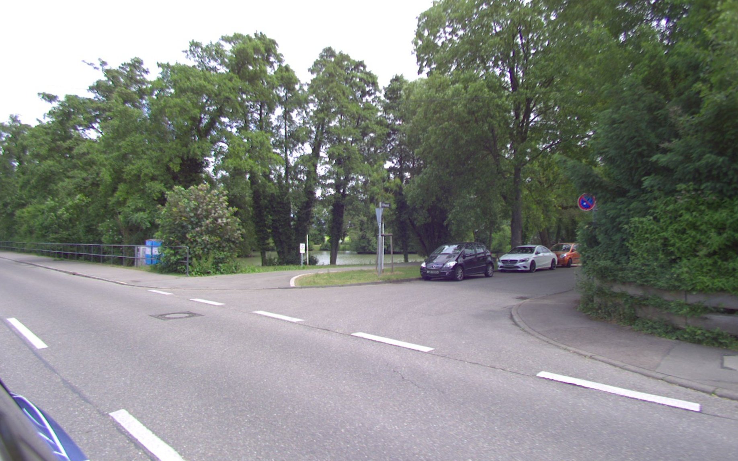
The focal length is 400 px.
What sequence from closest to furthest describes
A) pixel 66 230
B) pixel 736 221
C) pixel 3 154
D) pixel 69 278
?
pixel 736 221
pixel 69 278
pixel 66 230
pixel 3 154

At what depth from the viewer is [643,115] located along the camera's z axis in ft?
23.0

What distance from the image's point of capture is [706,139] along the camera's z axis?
5876mm

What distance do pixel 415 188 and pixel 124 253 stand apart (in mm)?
18190

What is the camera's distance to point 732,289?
18.9ft

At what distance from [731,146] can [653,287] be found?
2.39m

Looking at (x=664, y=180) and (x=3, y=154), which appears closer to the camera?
(x=664, y=180)

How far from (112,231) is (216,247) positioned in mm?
10092

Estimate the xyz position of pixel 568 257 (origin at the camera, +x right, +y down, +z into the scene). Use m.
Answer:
(12.07, 1.55, 24.39)

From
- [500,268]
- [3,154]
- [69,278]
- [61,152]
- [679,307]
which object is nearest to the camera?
[679,307]

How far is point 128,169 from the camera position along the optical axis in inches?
866

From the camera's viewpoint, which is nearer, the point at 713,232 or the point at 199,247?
the point at 713,232

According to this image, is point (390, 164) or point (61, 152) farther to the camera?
point (390, 164)

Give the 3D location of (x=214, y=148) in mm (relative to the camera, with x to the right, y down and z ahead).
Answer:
(-9276, -4802, 23979)

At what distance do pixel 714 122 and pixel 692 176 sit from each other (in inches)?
41.6

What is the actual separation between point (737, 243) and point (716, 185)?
2.98 feet

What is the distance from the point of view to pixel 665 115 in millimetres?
7714

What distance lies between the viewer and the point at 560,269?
22067mm

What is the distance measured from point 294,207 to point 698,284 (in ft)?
101

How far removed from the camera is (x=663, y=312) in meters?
6.55

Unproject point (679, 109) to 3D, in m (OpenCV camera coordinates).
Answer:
(5.34, -2.02, 6.92)

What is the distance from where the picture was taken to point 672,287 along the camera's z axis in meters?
6.34

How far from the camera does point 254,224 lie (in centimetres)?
3423
